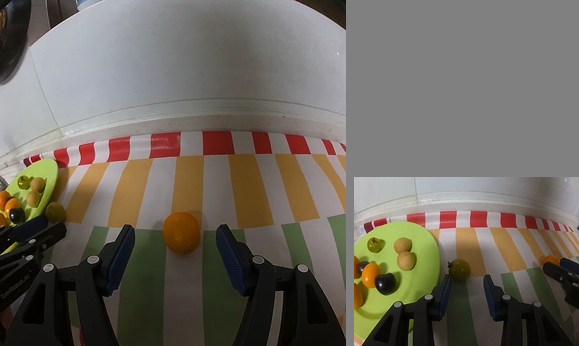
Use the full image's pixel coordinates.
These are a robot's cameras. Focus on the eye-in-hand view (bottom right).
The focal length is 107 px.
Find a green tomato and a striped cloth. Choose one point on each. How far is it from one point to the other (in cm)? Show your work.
Green tomato: at (460, 271), depth ≈ 12.1 cm
Striped cloth: at (503, 243), depth ≈ 19.0 cm
Difference in the image plane ≈ 8.4 cm
Depth difference = 19.0 - 12.1 = 6.9 cm
Straight-line distance = √(difference in the image plane² + depth difference²) = √(8.4² + 6.9²) = 10.9 cm
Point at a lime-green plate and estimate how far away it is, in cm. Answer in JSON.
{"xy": [423, 236], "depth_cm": 16.1}
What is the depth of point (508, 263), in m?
0.160
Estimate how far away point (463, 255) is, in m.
0.165
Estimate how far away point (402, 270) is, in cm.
13.1
